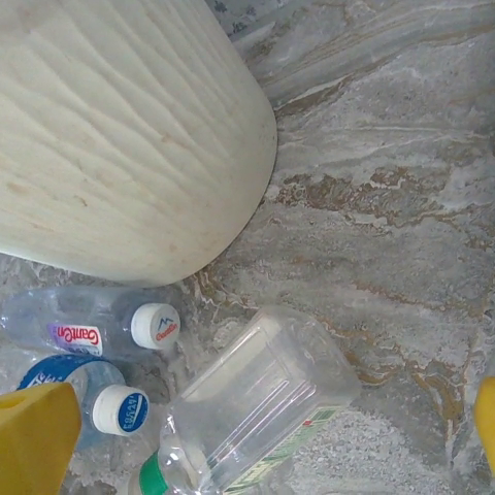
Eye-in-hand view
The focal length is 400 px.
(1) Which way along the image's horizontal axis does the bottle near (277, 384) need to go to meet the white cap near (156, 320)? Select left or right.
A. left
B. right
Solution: A. left
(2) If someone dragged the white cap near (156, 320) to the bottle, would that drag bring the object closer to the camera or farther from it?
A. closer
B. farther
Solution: A. closer
